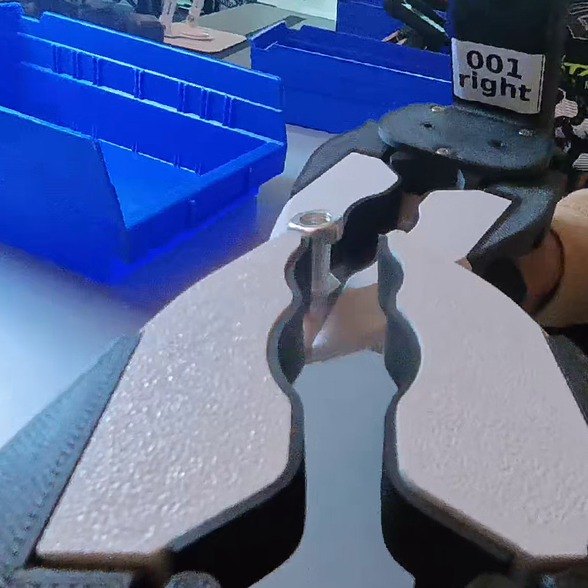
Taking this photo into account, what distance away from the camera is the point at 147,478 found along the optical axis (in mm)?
74

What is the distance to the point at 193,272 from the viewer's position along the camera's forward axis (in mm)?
411

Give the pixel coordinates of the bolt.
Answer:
[318, 263]

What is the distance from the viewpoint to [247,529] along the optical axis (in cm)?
7.0

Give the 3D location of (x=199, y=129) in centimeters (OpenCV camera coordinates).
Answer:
(-7.9, -14.6, 52.2)

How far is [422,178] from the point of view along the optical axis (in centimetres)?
22.8

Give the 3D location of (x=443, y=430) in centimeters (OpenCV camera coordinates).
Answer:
(2.1, 1.8, 7.7)

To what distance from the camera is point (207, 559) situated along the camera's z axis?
68 mm

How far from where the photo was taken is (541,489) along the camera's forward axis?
2.70 inches

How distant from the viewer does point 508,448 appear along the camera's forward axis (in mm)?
74

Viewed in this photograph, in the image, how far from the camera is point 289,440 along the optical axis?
0.077 metres
